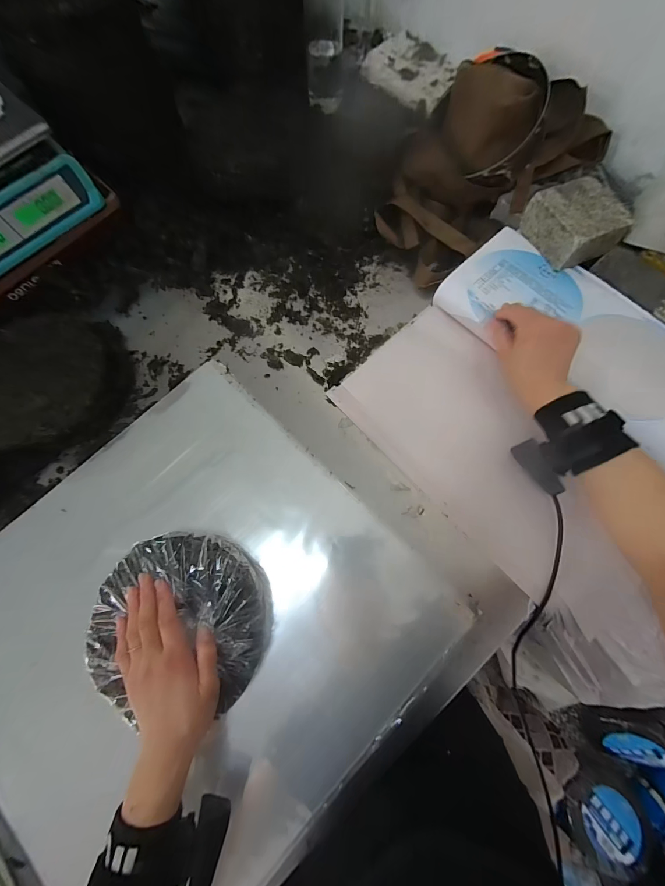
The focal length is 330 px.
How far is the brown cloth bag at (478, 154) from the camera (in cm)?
51.3
